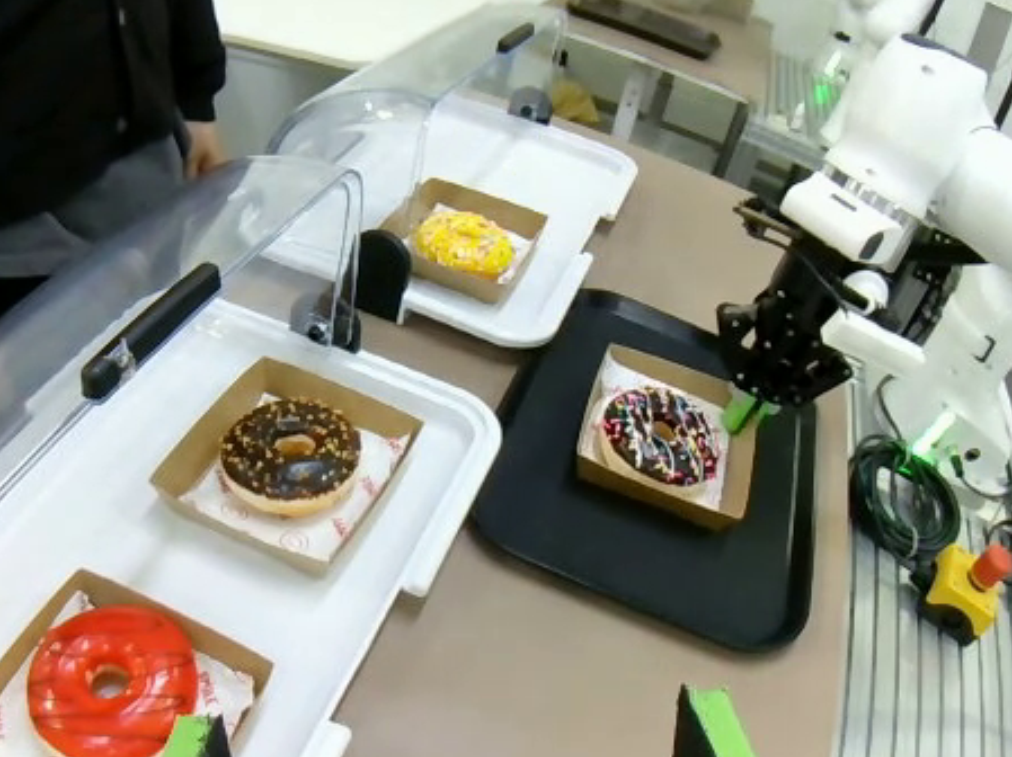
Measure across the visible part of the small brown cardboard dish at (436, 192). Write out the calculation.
Real span ≈ 14.0 cm
Edges: (392, 211), (527, 263)
Span in pixels = √((527 - 392)² + (263 - 211)²) = 145 px
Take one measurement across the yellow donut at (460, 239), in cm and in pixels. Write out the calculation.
Real span ≈ 9.0 cm
Edges: (419, 229), (513, 253)
Span in pixels = √((513 - 419)² + (253 - 229)²) = 97 px
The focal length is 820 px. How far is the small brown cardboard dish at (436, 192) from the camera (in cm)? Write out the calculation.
Depth = focal length × real span / span in pixels = 820 × 14.0 / 145 = 79.2 cm
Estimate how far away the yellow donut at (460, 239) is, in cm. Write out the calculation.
Depth = focal length × real span / span in pixels = 820 × 9.0 / 97 = 76.1 cm
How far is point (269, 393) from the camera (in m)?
0.594
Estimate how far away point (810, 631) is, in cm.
53.7
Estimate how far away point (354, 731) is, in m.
0.445
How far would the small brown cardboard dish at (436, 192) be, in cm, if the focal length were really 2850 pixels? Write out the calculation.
Depth = focal length × real span / span in pixels = 2850 × 14.0 / 145 = 275.2 cm
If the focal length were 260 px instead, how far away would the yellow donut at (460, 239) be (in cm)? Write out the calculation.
Depth = focal length × real span / span in pixels = 260 × 9.0 / 97 = 24.1 cm
